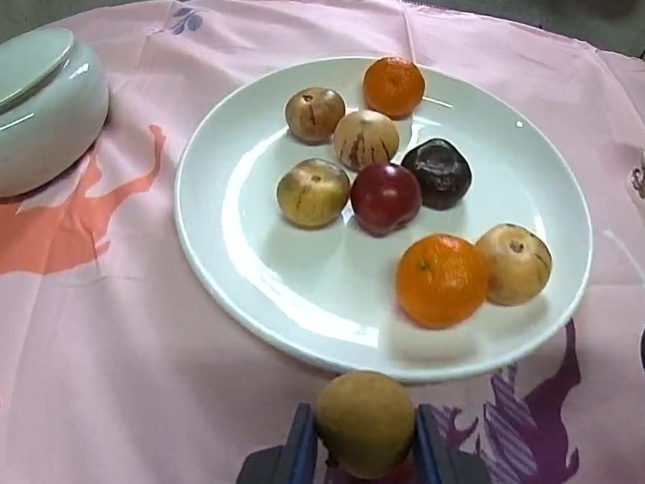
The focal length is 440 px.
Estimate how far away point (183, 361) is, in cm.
20.7
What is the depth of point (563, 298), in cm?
22.8
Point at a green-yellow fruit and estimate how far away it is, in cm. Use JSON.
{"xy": [363, 416], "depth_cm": 10.9}
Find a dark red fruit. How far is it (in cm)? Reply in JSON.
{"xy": [383, 193], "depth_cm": 23.3}
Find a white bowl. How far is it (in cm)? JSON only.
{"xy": [29, 109], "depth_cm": 20.1}
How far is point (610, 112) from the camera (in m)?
0.367
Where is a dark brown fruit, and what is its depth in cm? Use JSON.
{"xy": [443, 173], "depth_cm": 25.9}
